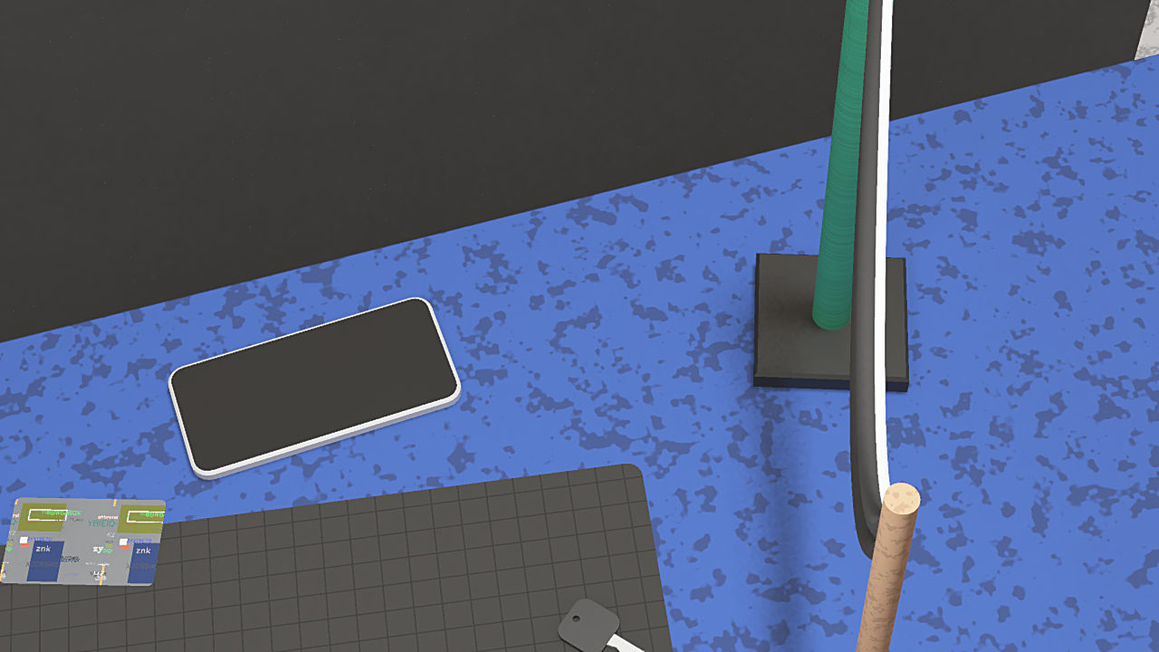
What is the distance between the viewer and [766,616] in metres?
1.174

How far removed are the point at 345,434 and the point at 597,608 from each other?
182mm

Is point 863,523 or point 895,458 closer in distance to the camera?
point 863,523

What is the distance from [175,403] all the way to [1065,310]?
52.4 cm

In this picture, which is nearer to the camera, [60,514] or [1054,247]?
[60,514]

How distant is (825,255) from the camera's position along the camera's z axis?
1.202 metres

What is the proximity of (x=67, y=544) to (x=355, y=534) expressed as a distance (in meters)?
0.161

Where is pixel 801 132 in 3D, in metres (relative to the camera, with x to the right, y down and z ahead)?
(0.181, -0.157, 1.758)

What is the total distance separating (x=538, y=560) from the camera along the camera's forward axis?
1.195 m

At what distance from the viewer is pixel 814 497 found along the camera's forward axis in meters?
1.213

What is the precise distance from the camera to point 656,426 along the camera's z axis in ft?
4.075

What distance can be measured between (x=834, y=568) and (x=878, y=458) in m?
0.322

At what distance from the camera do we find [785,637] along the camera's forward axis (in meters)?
1.166

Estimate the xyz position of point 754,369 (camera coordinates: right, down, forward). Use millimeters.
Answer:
(101, 25, 1245)

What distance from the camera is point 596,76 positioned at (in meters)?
1.626

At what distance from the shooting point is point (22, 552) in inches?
47.48

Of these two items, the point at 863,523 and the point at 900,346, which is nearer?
the point at 863,523
